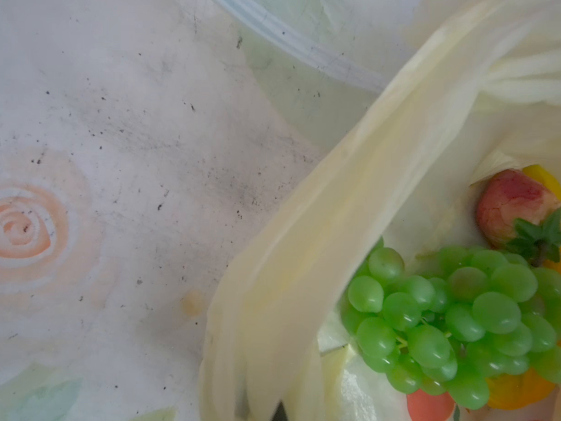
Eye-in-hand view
Prompt: depth of the strawberry seen at (x=518, y=209)
Response: Approximately 21.8 centimeters.

Prompt: Tell me which of the spot at (x=8, y=228) and the spot at (x=486, y=406) sits nearer to the lens.
Response: The spot at (x=8, y=228).

Prompt: am i right that the spot at (x=204, y=23) is further from camera than the spot at (x=73, y=170)
(yes/no)
Response: Yes.

Prompt: I'd like to know the distance between the strawberry seen at (x=518, y=209) and the spot at (x=204, y=23).
Response: Approximately 23.0 centimeters.

